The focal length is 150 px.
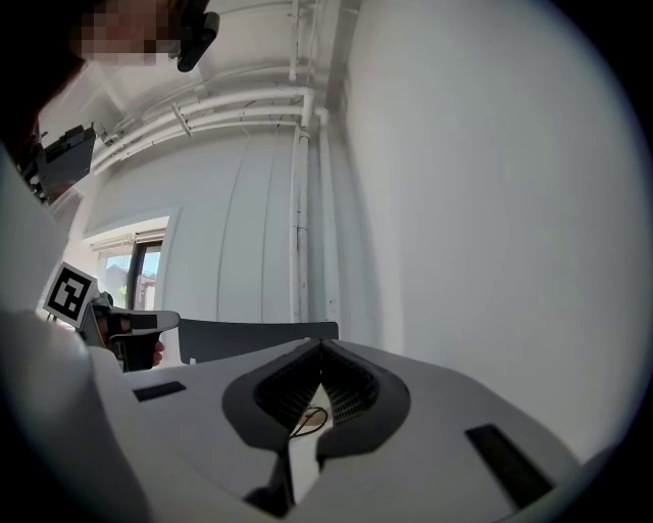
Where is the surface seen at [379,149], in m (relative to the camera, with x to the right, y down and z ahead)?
(0.319, -0.676, 0.763)

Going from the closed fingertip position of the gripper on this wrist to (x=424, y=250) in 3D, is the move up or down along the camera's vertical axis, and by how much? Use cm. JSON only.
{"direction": "up", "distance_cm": 10.1}

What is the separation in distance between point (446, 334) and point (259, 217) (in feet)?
3.949

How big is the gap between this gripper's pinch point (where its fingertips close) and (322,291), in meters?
0.847

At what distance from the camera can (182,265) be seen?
87.1 centimetres

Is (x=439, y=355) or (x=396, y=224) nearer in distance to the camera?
(x=439, y=355)

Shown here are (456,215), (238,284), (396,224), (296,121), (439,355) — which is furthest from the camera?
(296,121)

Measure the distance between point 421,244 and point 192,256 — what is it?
4.480ft

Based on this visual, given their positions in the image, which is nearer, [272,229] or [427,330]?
[427,330]

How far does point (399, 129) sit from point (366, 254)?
29.64 inches

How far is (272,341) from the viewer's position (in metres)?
0.590

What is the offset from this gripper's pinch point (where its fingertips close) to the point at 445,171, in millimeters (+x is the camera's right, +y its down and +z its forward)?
(398, -355, 275)

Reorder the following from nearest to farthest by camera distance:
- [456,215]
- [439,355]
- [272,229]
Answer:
[456,215] → [439,355] → [272,229]

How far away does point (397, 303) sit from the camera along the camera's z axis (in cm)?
69.2

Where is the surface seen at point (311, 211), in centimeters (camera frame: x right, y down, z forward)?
(-9.7, -37.2, 107.3)

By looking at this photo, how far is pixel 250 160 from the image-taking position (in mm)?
1139

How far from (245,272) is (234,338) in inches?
17.77

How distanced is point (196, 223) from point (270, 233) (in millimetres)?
625

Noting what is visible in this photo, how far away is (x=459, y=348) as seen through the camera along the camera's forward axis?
1.126ft

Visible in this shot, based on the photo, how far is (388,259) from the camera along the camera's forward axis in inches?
30.51

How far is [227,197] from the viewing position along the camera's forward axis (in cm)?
103.0

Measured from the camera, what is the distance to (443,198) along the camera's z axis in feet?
1.353

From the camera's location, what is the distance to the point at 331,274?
2.915ft

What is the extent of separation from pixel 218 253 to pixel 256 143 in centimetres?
113.5

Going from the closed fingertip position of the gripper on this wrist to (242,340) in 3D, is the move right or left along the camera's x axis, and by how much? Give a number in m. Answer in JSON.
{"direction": "left", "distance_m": 0.353}

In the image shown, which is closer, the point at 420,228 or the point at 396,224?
the point at 420,228

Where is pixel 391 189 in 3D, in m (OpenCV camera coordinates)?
(0.336, -0.378, 0.704)
